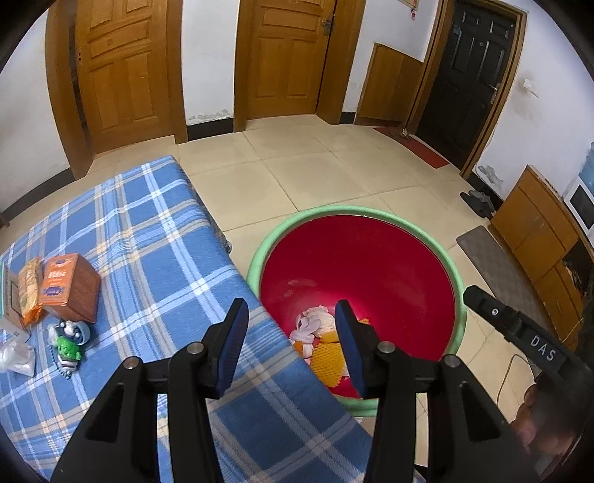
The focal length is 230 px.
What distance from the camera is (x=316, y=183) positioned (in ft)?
4.092

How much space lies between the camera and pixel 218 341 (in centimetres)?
8.0

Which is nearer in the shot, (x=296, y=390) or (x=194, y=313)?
(x=296, y=390)

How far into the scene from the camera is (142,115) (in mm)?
1261

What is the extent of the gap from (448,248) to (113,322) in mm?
1354

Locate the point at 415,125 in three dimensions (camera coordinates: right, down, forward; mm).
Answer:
(1407, -1396, 2118)

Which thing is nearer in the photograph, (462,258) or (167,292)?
(167,292)

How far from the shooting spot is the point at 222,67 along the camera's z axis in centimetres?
112.0

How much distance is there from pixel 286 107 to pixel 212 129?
0.759 m

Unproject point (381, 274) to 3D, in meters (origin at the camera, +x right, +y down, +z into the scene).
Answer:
(0.141, 0.045, 0.349)

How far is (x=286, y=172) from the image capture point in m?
1.280

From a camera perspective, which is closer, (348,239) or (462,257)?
(348,239)

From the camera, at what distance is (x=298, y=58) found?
1470 mm

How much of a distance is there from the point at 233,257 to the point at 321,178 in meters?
0.718

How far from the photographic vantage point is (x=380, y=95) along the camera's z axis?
1.773m

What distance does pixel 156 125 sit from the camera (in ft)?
4.498

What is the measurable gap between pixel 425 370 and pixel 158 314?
181 mm

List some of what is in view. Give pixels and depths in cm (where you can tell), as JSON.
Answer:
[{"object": "dark door", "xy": [471, 74]}, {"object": "basin", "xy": [458, 282], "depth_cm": 21.5}, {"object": "orange box", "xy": [70, 287]}, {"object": "green toy", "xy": [68, 347]}, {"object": "cream tiled floor", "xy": [297, 174], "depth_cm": 127.6}, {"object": "blue plaid cloth", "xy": [148, 237], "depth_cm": 20.0}]
